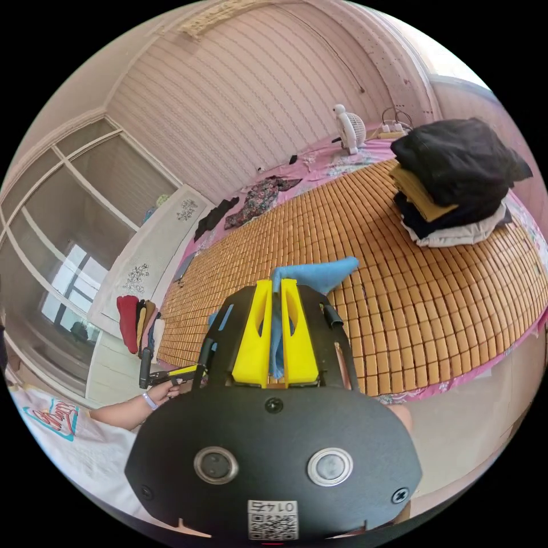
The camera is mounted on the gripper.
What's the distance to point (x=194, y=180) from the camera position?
Approximately 153.8 cm.

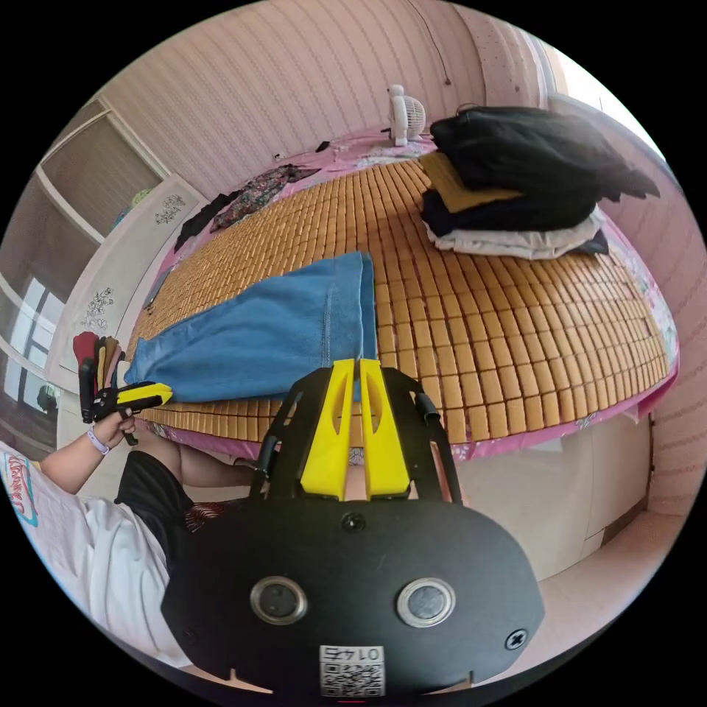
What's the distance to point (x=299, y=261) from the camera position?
Approximately 37.0 cm.

